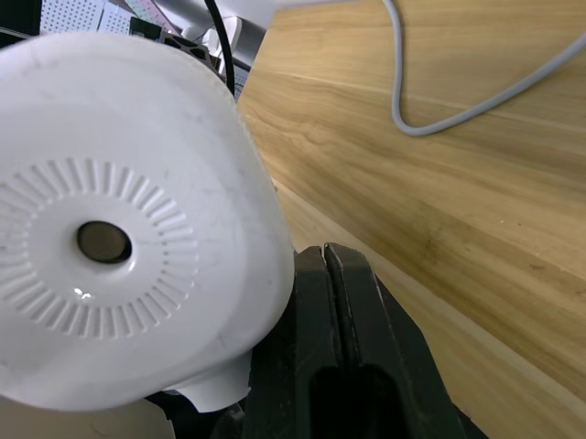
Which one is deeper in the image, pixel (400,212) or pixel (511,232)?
pixel (400,212)
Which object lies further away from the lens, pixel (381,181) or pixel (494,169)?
pixel (381,181)
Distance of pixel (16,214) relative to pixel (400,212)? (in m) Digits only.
0.293
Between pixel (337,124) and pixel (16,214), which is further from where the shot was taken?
pixel (337,124)
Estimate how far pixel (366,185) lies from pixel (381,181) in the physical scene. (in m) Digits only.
0.017
